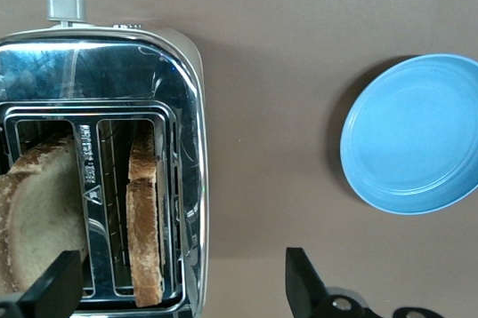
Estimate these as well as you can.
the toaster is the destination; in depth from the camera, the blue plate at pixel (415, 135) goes closer
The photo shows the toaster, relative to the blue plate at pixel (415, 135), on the left.
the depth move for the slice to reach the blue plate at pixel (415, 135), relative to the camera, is farther
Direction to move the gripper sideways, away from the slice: right.
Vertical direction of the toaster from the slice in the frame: up
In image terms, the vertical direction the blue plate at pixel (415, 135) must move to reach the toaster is up.
